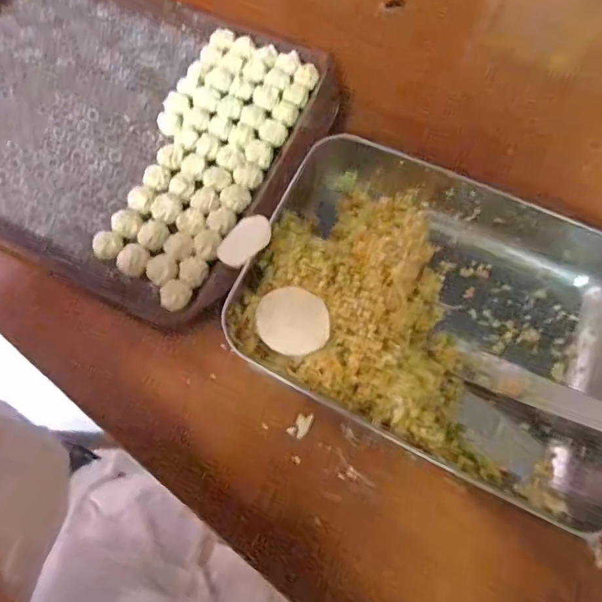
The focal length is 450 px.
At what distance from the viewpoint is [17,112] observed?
37.3 cm

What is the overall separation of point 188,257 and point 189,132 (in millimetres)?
120

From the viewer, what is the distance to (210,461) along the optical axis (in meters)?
0.318

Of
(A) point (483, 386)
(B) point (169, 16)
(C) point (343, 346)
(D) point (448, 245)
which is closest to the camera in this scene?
(C) point (343, 346)

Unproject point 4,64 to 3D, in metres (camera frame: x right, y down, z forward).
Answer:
(-0.293, -0.233, 0.384)

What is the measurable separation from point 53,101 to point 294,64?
0.234m

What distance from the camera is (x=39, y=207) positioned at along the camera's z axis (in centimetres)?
34.8

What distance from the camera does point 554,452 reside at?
335mm

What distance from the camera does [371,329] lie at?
0.986ft

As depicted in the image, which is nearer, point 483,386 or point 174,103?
point 483,386

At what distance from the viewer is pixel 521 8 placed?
0.711 metres

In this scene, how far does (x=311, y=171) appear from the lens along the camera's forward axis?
37.3 cm

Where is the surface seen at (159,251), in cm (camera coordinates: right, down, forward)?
(-11.1, -3.9, 33.5)

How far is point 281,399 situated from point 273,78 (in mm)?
287

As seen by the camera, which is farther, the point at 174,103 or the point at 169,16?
the point at 169,16

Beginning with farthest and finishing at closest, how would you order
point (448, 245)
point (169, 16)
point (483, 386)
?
1. point (169, 16)
2. point (448, 245)
3. point (483, 386)

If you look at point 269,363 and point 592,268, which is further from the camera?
point 592,268

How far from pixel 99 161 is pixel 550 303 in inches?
15.17

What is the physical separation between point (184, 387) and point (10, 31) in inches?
16.33

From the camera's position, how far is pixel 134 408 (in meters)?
0.323

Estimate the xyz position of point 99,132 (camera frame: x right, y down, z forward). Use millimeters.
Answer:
(-186, -155, 376)

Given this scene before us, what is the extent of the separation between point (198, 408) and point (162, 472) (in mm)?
49

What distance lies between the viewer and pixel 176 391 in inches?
12.79
